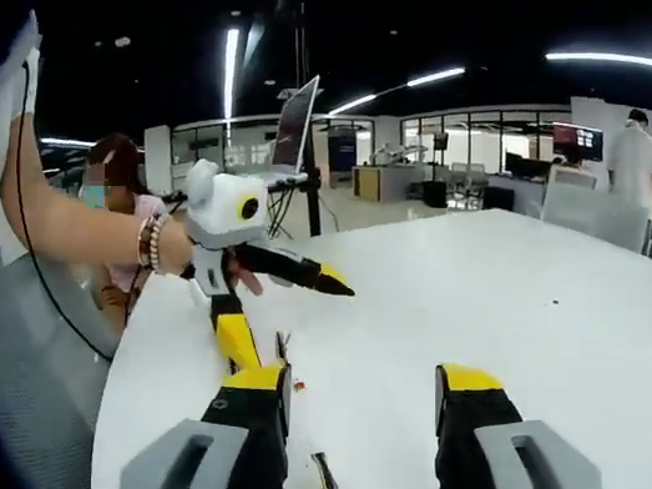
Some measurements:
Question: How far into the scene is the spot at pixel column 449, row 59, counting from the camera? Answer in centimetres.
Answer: 317.4

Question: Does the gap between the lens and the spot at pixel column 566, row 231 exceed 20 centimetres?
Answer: yep

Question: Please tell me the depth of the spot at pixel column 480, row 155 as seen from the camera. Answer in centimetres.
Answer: 478.3

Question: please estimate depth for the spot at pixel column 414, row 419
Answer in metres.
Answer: 0.166

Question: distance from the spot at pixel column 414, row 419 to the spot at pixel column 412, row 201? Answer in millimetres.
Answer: 5300

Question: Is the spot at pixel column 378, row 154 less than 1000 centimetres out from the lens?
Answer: yep

